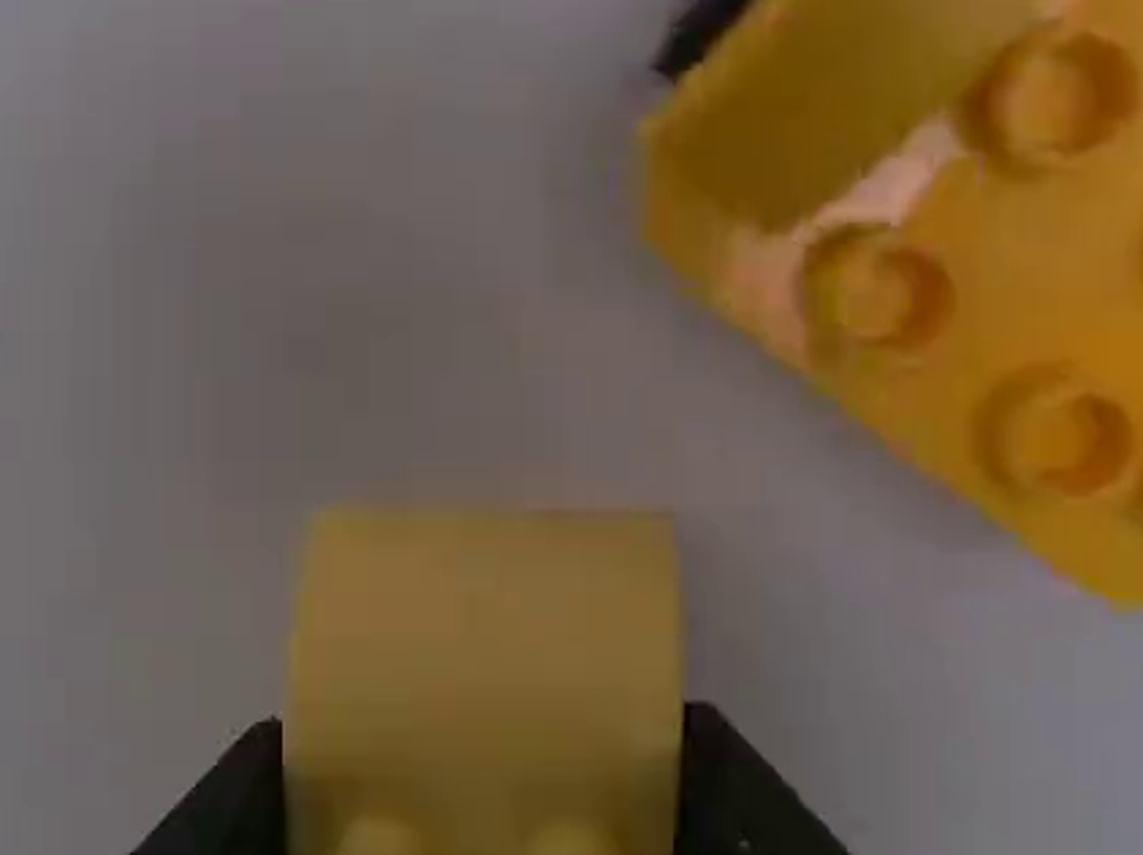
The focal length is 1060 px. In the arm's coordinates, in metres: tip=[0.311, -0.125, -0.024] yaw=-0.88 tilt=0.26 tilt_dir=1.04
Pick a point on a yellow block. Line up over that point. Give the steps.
Yellow block: at (484, 660)
Going straight down, the gripper lands at: (484, 769)
Offset right in the image ≈ 0.001 m
Offset up in the image ≈ 0.017 m
Image right, in the arm's axes = (cos(yaw), sin(yaw)) = (cos(-0.88), sin(-0.88)) = (0.637, -0.771)
Image up, in the arm's axes = (-sin(yaw), cos(yaw)) = (0.771, 0.637)
Move = offset right × image right + offset up × image up = 0.001 × (0.637, -0.771) + 0.017 × (0.771, 0.637) = (0.014, 0.010) m
Goal = tip + move = (0.311, -0.125) + (0.014, 0.010) = (0.325, -0.115) m
Distance to move = √(0.014² + 0.010²) = 0.017 m
Lined up before moving (within 0.02 m)? 0.017 < 0.02, so yes
